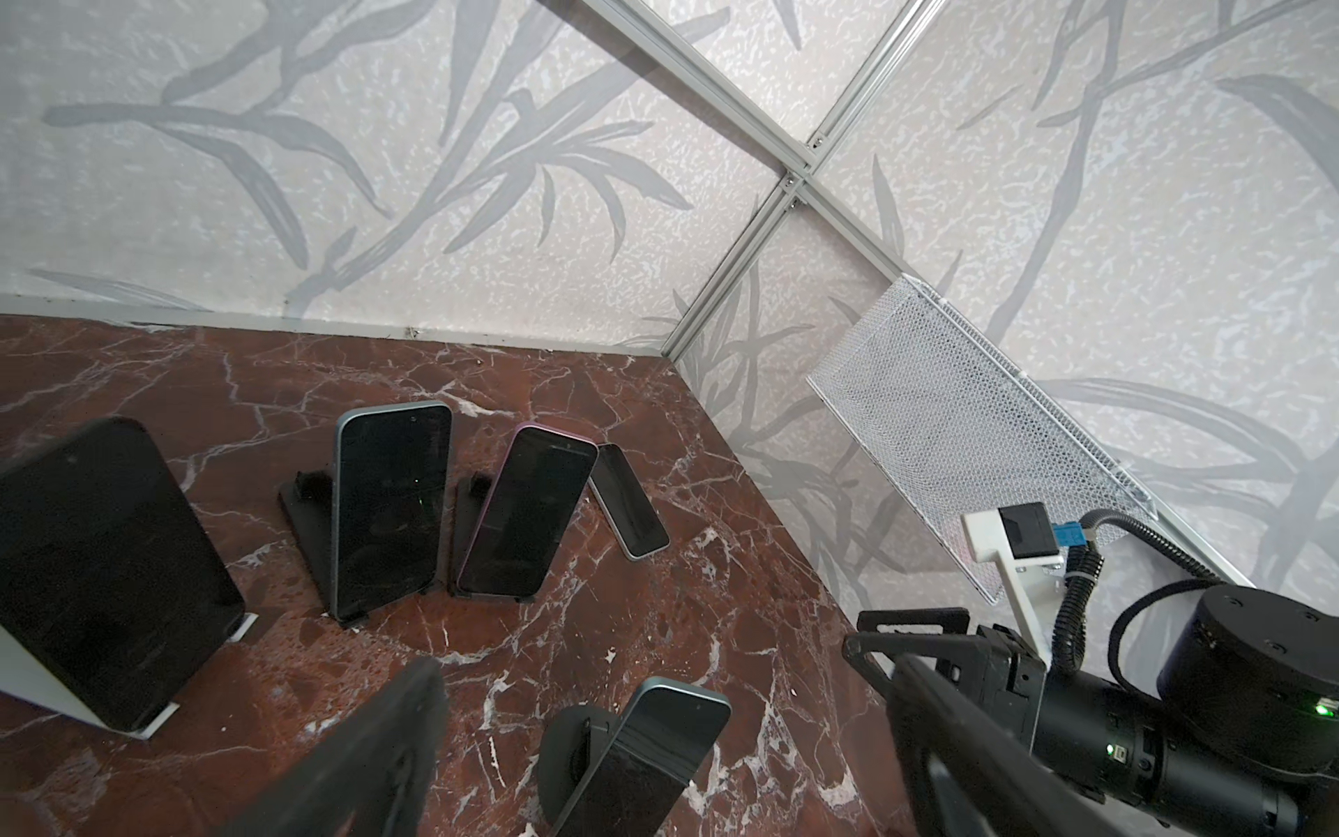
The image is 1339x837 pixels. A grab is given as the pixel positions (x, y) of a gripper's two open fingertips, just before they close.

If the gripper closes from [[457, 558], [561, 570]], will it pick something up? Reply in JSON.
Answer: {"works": false, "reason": "misses"}

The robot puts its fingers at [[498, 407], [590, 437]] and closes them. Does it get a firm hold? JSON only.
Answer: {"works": false, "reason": "misses"}

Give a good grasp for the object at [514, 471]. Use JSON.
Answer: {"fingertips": [[491, 451], [596, 486]]}

